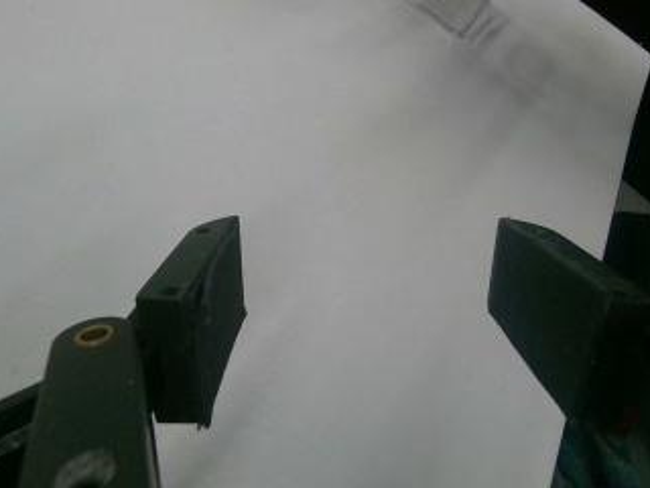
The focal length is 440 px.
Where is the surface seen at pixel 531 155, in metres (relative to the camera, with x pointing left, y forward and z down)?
(-0.141, 0.302, -0.061)

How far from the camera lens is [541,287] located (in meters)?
0.090

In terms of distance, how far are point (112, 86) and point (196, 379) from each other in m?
0.180

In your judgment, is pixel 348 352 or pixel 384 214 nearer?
pixel 348 352

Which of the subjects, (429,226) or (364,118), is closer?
(429,226)

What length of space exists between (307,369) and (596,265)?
0.117 meters

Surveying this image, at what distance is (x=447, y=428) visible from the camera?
18.2 cm

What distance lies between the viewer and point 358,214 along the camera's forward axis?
0.221 meters

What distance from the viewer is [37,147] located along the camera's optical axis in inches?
6.97

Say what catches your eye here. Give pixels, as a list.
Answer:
- clear holder [449, 11]

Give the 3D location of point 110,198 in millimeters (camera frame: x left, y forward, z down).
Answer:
(87, 178, -19)

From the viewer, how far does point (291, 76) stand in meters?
0.253

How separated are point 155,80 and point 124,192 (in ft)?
0.225

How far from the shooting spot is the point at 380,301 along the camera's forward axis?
0.657 feet

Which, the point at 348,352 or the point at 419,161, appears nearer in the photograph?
the point at 348,352

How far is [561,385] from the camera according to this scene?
83mm

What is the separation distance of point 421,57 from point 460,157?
3.45 inches

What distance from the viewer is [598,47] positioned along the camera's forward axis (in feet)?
1.416
